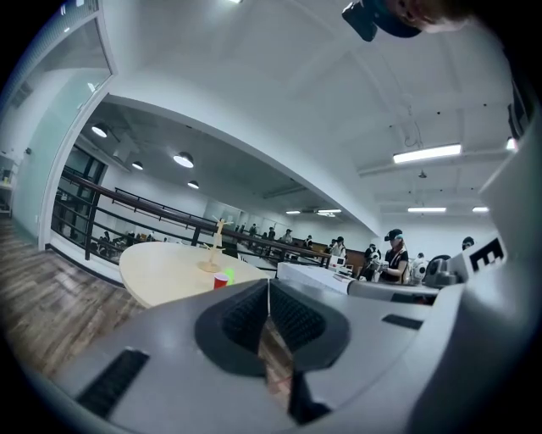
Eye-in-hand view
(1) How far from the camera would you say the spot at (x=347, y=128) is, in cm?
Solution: 219.0 cm, roughly.
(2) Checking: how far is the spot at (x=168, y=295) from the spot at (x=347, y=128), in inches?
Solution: About 139.1 in, straight-line.
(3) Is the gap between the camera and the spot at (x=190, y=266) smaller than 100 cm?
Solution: yes
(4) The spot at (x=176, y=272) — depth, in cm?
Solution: Roughly 54.8 cm.
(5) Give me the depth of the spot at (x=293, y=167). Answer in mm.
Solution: Approximately 1979 mm.
